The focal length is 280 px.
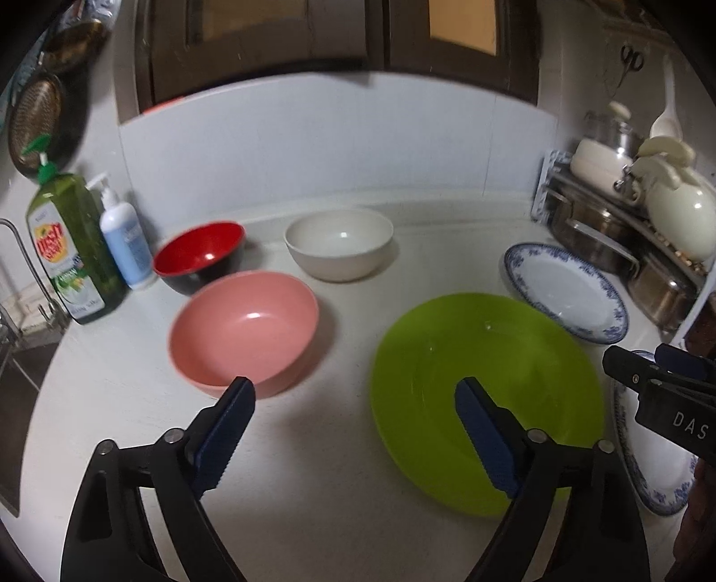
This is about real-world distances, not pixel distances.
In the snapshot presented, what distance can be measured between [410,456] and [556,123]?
0.631 meters

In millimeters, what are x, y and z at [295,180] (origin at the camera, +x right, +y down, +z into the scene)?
(-86, -178, 363)

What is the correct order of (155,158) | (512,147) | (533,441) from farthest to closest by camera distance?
1. (512,147)
2. (155,158)
3. (533,441)

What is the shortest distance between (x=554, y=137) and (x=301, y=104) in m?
0.496

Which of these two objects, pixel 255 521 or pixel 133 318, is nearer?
pixel 255 521

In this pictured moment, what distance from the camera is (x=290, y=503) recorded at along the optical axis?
146mm

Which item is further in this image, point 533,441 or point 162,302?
point 162,302

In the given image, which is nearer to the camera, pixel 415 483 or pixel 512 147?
pixel 415 483

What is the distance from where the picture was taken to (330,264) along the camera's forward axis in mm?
280

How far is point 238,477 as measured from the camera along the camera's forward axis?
0.158 m

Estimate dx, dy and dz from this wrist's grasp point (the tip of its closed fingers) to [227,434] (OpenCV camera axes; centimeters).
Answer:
(-4.3, 0.9, -5.3)

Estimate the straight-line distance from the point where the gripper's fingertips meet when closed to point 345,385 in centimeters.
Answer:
9.6

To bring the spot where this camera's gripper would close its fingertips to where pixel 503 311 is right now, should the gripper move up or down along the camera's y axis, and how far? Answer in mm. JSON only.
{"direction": "up", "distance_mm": 27}

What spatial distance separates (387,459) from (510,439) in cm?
13.0

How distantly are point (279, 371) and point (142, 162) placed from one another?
1.221 ft

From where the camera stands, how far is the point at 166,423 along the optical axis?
183 mm

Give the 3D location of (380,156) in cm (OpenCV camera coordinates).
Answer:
(3.7, -21.9, 36.5)

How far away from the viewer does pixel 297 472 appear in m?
0.164

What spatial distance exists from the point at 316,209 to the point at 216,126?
7.72 inches

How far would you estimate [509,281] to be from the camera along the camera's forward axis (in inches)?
12.77

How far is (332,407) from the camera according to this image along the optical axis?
0.205m

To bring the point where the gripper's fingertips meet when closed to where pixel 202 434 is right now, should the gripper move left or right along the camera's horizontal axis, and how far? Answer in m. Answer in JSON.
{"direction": "left", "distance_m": 0.046}

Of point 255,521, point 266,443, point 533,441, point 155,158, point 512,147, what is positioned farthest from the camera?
point 512,147

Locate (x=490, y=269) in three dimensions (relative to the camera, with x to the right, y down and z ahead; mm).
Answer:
(187, -48, 345)

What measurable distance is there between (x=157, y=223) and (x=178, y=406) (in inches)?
11.81

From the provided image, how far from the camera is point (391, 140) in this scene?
35.2cm

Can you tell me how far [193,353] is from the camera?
0.207m
